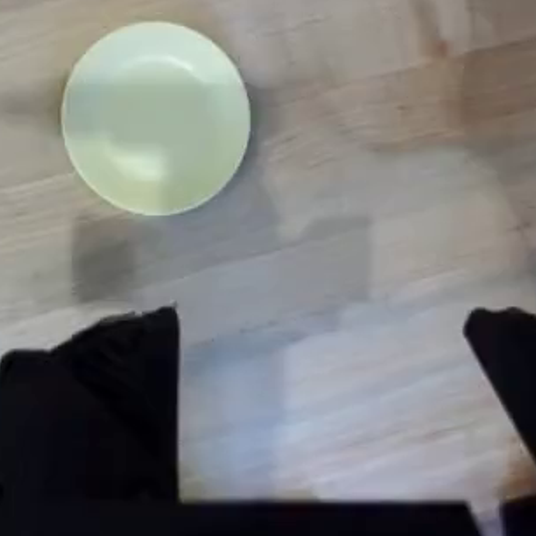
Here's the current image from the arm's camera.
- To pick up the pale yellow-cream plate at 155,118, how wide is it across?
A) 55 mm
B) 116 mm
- B)
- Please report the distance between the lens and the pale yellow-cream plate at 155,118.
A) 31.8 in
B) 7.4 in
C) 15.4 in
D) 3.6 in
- C)
